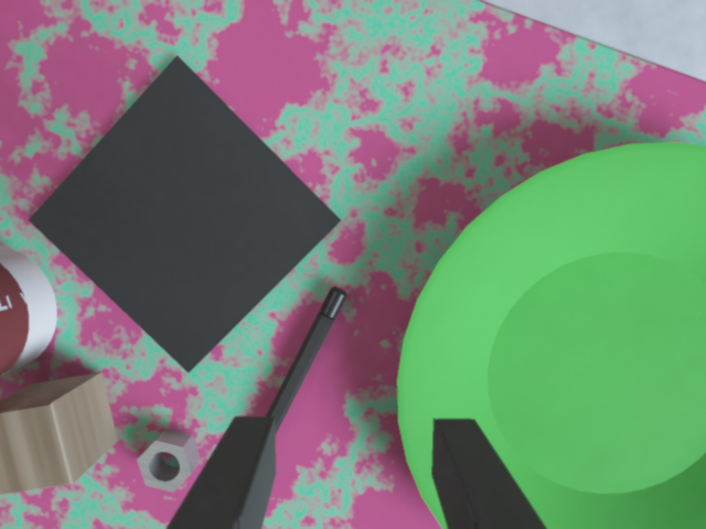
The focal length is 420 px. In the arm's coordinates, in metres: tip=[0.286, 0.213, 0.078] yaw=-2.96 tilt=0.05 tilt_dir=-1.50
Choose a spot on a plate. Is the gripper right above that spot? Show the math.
Plate: pixel (624, 342)
Spot straight below the gripper: (350, 358)
Error right in the image ≈ 0.106 m
Error up in the image ≈ 0.007 m
Image right, in the arm's axes = (cos(yaw), sin(yaw)) = (cos(-2.96), sin(-2.96)) = (-0.984, -0.181)
Image up, in the arm's axes = (-sin(yaw), cos(yaw)) = (0.181, -0.984)
Move = error right × image right + error up × image up = 0.106 × (-0.984, -0.181) + 0.007 × (0.181, -0.984) = (-0.103, -0.026) m
Target = tip + move = (0.286, 0.213) + (-0.103, -0.026) = (0.183, 0.187) m
Distance to move = √((-0.103)² + (-0.026)²) = 0.106 m
Lined up (within 0.02 m)? 0.106 ≥ 0.02, so no
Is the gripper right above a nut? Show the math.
Nut: pixel (163, 471)
Spot straight below the gripper: (350, 358)
Error right in the image ≈ -0.077 m
Error up in the image ≈ -0.046 m
Image right, in the arm's axes = (cos(yaw), sin(yaw)) = (cos(-2.96), sin(-2.96)) = (-0.984, -0.181)
Image up, in the arm's axes = (-sin(yaw), cos(yaw)) = (0.181, -0.984)
Move = error right × image right + error up × image up = -0.077 × (-0.984, -0.181) + (-0.046) × (0.181, -0.984) = (0.067, 0.059) m
Target = tip + move = (0.286, 0.213) + (0.067, 0.059) = (0.353, 0.272) m
Distance to move = √(0.067² + 0.059²) = 0.089 m
Lined up (within 0.02 m)? 0.089 ≥ 0.02, so no
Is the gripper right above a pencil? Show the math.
Pencil: pixel (307, 355)
Spot straight below the gripper: (350, 358)
Error right in the image ≈ -0.017 m
Error up in the image ≈ 0.003 m
Image right, in the arm's axes = (cos(yaw), sin(yaw)) = (cos(-2.96), sin(-2.96)) = (-0.984, -0.181)
Image up, in the arm's axes = (-sin(yaw), cos(yaw)) = (0.181, -0.984)
Move = error right × image right + error up × image up = -0.017 × (-0.984, -0.181) + 0.003 × (0.181, -0.984) = (0.017, 0.000) m
Target = tip + move = (0.286, 0.213) + (0.017, 0.000) = (0.303, 0.213) m
Distance to move = √(0.017² + 0.000²) = 0.017 m
Lined up (within 0.02 m)? 0.017 < 0.02, so yes
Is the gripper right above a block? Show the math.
Block: pixel (44, 434)
Spot straight below the gripper: (350, 358)
Error right in the image ≈ -0.105 m
Error up in the image ≈ -0.017 m
Image right, in the arm's axes = (cos(yaw), sin(yaw)) = (cos(-2.96), sin(-2.96)) = (-0.984, -0.181)
Image up, in the arm's axes = (-sin(yaw), cos(yaw)) = (0.181, -0.984)
Move = error right × image right + error up × image up = -0.105 × (-0.984, -0.181) + (-0.017) × (0.181, -0.984) = (0.100, 0.036) m
Target = tip + move = (0.286, 0.213) + (0.100, 0.036) = (0.386, 0.249) m
Distance to move = √(0.100² + 0.036²) = 0.106 m
Lined up (within 0.02 m)? 0.106 ≥ 0.02, so no
